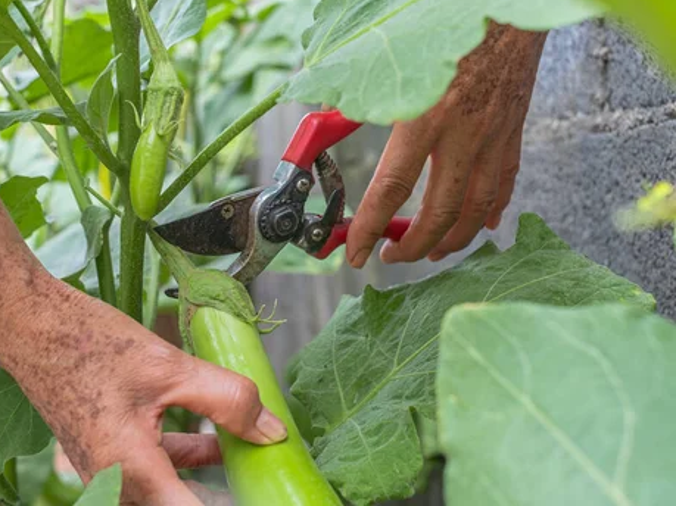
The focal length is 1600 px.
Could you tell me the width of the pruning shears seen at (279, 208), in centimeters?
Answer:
My estimate is 5 centimeters.
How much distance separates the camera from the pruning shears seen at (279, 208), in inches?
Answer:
The pruning shears seen at (279, 208) sits about 39 inches away.
